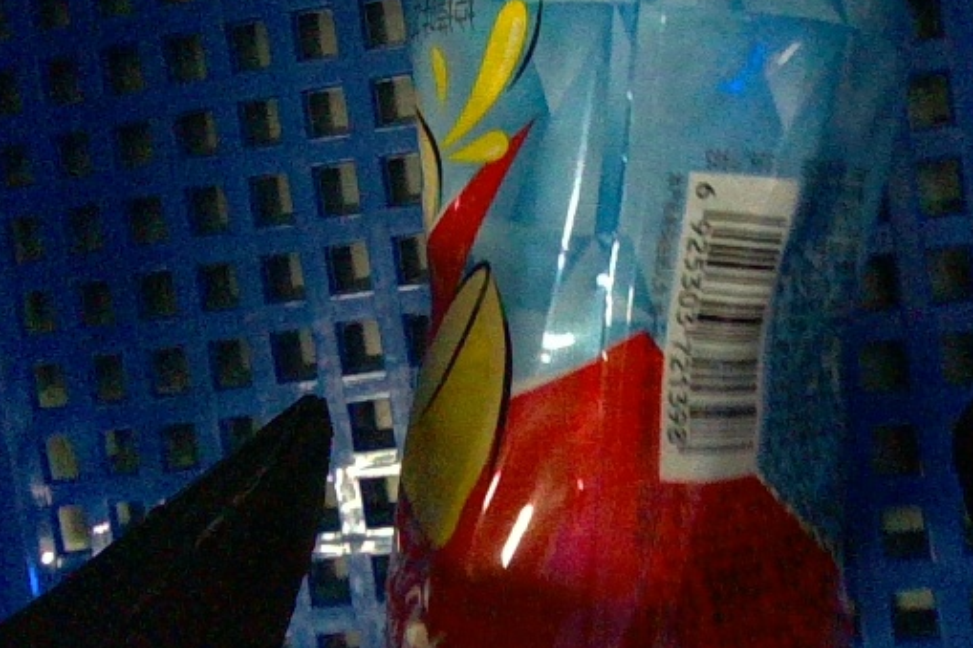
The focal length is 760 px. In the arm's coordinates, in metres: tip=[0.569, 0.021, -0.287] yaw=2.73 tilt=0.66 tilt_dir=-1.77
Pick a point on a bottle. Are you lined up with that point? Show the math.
Bottle: pixel (660, 21)
Spot straight below the gripper: (633, 426)
Offset right in the picture ≈ 0.005 m
Offset up in the picture ≈ 0.043 m
Picture right, in the arm's axes = (cos(yaw), sin(yaw)) = (cos(2.73), sin(2.73)) = (-0.916, 0.400)
Picture up, in the arm's axes = (-sin(yaw), cos(yaw)) = (-0.400, -0.916)
Move = offset right × picture right + offset up × picture up = 0.005 × (-0.916, 0.400) + 0.043 × (-0.400, -0.916) = (-0.022, -0.037) m
New position = tip + move = (0.569, 0.021) + (-0.022, -0.037) = (0.547, -0.016) m
Length of the move = √((-0.022)² + (-0.037)²) = 0.043 m
Lined up (within 0.02 m)? 0.043 ≥ 0.02, so no
